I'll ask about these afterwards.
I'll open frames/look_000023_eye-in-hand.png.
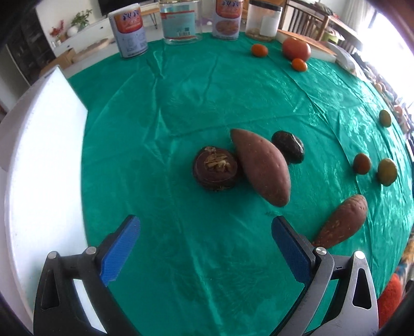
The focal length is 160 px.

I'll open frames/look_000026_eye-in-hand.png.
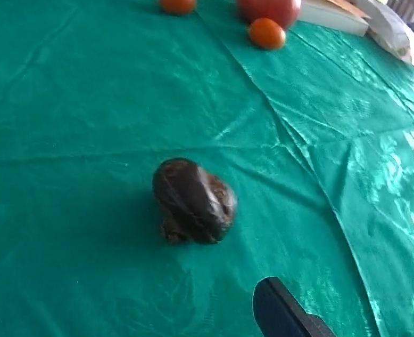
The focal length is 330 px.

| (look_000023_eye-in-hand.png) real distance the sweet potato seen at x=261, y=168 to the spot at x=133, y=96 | 195 mm |
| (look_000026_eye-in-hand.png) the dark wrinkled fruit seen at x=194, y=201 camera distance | 126 mm |
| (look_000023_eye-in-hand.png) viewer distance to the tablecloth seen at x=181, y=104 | 188 mm |
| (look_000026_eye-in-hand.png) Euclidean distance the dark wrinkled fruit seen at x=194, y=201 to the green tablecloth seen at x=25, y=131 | 97 mm |
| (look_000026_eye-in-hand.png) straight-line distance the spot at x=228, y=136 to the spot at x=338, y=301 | 113 mm |
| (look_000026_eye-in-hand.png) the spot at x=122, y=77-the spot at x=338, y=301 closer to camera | the spot at x=338, y=301 |
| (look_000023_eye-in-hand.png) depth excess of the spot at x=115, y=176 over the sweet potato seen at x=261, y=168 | 29 mm |
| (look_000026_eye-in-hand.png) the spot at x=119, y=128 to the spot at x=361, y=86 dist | 278 mm |
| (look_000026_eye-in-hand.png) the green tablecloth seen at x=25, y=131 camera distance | 151 mm |
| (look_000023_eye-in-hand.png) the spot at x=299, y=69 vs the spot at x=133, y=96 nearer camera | the spot at x=133, y=96 |
